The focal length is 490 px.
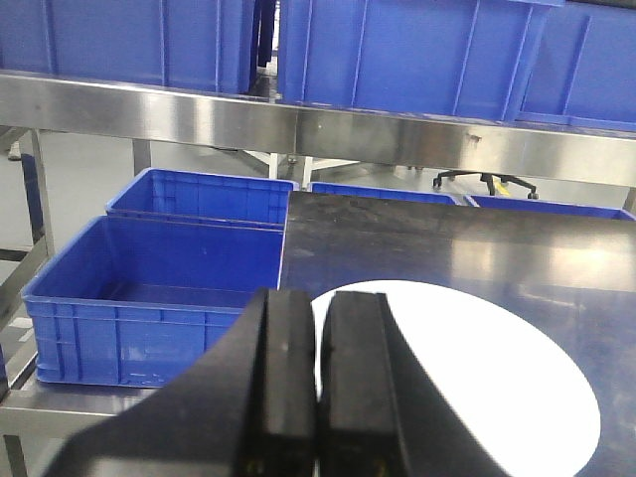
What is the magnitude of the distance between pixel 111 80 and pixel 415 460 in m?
0.59

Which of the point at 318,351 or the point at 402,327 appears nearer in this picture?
the point at 318,351

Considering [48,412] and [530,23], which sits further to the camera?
[48,412]

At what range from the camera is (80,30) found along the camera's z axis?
556 mm

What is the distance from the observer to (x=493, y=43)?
23.62 inches

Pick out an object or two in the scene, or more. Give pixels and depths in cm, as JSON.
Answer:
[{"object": "steel table", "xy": [556, 258], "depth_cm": 52.1}]

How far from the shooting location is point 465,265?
1.593 ft

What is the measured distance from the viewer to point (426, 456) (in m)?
0.07

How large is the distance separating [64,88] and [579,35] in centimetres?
66.8

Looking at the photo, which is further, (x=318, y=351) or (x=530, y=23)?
(x=530, y=23)

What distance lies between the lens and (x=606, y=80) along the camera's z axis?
69.9 cm

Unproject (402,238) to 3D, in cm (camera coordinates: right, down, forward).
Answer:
(10.5, 2.6, 54.0)

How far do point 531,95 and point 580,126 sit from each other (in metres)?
0.08

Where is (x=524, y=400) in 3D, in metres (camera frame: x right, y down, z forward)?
(0.133, 0.115, 0.306)

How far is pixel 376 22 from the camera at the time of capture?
1.901 ft

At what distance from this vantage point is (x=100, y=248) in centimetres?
113.1

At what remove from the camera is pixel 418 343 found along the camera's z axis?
349 mm

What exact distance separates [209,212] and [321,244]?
2.745 feet
